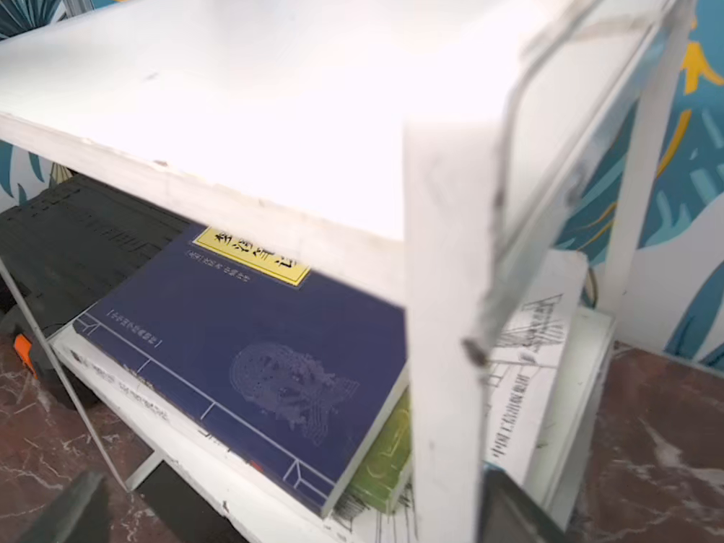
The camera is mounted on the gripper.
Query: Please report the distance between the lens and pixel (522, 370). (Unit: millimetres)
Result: about 259 mm
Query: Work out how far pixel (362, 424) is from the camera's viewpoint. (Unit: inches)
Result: about 8.4 in
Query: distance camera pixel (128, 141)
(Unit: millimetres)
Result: about 118 mm
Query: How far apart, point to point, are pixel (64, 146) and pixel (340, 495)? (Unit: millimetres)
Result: about 165 mm
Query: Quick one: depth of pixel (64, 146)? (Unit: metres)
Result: about 0.130 m
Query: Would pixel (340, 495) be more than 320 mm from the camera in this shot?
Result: no
